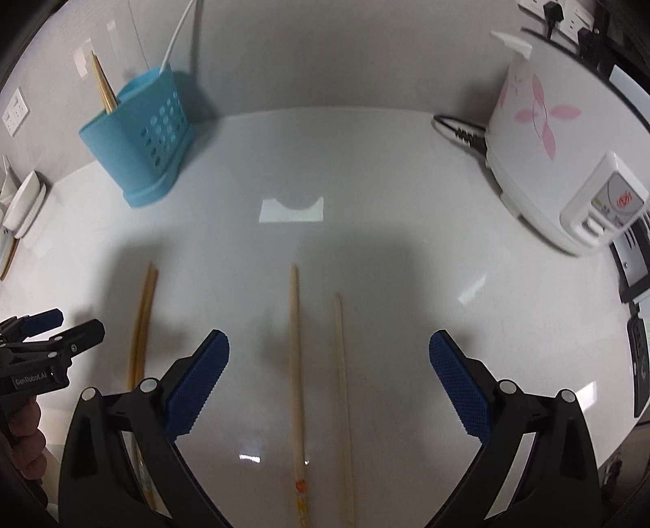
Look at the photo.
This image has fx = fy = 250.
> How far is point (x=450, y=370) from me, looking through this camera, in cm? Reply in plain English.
The estimated depth of point (x=450, y=370) from the camera is 8.6 cm.
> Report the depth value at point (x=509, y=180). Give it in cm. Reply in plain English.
Looking through the camera, point (x=509, y=180) is about 20.0 cm away.
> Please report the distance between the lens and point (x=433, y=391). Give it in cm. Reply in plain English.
Point (x=433, y=391) is at a depth of 15.0 cm.
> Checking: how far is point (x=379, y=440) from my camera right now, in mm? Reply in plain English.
Point (x=379, y=440) appears at a camera distance of 136 mm.
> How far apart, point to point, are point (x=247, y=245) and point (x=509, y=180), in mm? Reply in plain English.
As the crow flies, point (x=247, y=245) to point (x=509, y=180) is 266 mm.
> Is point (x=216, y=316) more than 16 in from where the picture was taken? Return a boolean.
false
